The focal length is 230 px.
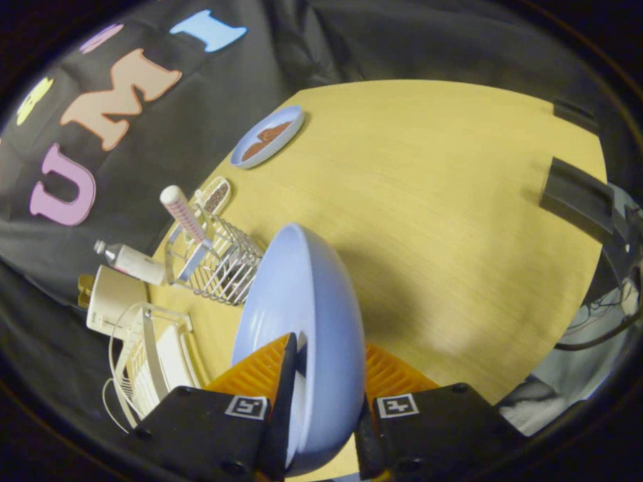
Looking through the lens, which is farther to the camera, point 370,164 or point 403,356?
point 370,164

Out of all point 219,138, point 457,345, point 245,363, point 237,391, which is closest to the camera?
point 237,391

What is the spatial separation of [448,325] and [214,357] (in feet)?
0.939

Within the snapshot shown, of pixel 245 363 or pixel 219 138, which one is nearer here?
pixel 245 363

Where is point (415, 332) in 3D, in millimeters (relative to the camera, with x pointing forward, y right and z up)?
(157, 73, -80)

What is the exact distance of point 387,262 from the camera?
7.83 inches

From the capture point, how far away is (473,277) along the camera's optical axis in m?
0.149

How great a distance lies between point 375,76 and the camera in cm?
70.7

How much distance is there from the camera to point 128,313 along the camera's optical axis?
14.35 inches

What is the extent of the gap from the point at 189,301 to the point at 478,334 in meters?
0.418

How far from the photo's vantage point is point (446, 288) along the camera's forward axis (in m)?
0.159

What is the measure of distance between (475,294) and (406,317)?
0.058m

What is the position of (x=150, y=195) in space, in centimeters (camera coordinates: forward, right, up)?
(66.9, -62.0, 19.4)

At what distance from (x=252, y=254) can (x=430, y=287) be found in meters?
0.175

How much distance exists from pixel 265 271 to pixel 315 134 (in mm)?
304

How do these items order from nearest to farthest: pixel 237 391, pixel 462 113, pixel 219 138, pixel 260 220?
pixel 237 391
pixel 462 113
pixel 260 220
pixel 219 138

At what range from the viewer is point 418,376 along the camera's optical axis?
0.262 feet

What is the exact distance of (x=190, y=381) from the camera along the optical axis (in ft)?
0.784

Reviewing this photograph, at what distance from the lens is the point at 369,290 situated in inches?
7.72

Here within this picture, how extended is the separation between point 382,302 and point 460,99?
32.5 centimetres

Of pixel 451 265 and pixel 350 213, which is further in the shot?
pixel 350 213

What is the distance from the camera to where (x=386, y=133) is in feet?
0.908

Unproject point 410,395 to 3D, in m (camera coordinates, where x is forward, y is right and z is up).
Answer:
(0.061, 0.031, -0.063)
